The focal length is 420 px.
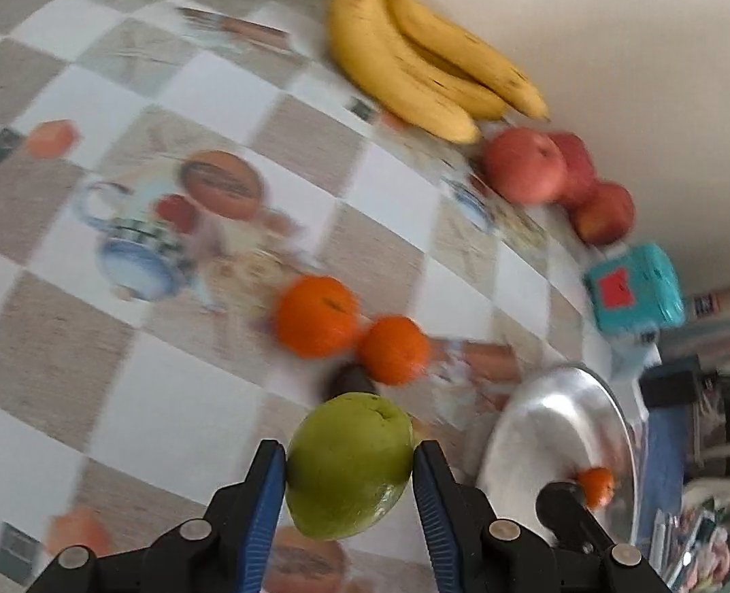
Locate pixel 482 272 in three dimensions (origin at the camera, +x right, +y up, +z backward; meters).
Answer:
(0.087, 0.019, -0.300)

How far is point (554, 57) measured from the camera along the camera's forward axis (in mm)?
355

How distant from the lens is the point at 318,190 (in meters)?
0.24

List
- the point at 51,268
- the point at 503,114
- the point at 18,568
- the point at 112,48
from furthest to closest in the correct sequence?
1. the point at 503,114
2. the point at 112,48
3. the point at 51,268
4. the point at 18,568

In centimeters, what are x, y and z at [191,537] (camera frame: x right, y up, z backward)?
(-3.3, -4.6, -6.6)

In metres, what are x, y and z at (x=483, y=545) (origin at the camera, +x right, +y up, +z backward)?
(0.024, -0.048, -0.069)

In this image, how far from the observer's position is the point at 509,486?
9.94 inches

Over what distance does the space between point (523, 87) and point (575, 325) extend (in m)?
0.22

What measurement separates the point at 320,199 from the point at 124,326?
132 mm

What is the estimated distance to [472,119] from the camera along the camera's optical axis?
1.140ft

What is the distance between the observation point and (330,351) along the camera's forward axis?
19.1 cm

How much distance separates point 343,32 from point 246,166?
0.477ft

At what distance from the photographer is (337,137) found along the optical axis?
0.874 ft

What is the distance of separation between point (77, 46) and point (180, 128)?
0.10 m

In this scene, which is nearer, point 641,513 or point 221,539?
point 221,539

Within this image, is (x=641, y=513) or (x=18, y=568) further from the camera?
(x=641, y=513)

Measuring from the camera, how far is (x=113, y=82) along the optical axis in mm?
194

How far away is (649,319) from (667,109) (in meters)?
0.25

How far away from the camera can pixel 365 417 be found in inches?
4.39

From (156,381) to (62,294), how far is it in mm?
61

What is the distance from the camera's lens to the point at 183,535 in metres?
0.07

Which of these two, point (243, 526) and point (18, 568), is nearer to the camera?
point (243, 526)

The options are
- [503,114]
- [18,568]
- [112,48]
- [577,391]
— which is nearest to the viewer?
[18,568]
